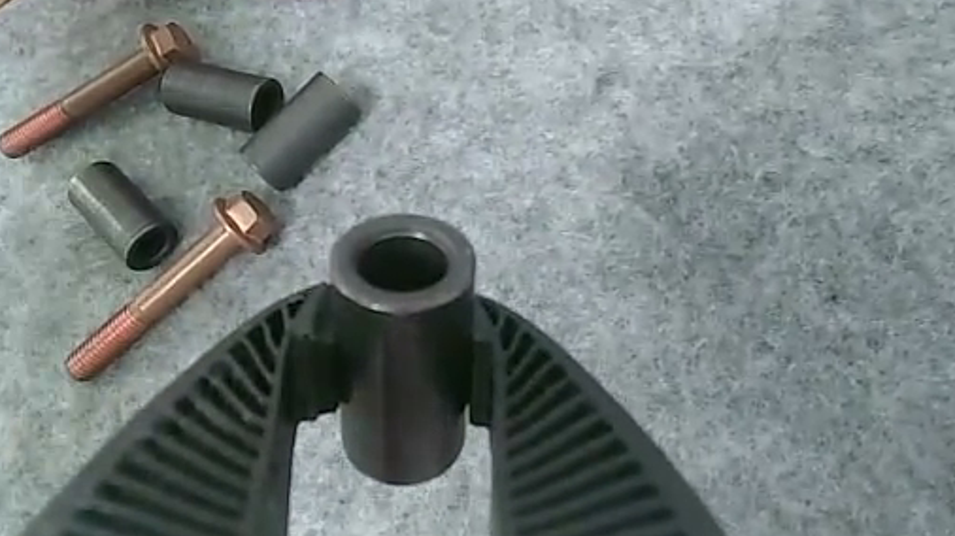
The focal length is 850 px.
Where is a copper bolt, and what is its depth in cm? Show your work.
Position in the image: (246, 227)
Endpoints: (71, 351), (267, 206)
Span in the image = √((267 - 71)² + (351 - 206)²) = 244 px
Real span ≈ 7.3 cm
Distance = focal length · real span / span in the image = 850 · 7.3 / 244 = 25.4 cm
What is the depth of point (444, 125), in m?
0.253
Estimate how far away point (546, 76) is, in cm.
24.9
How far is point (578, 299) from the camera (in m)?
0.223
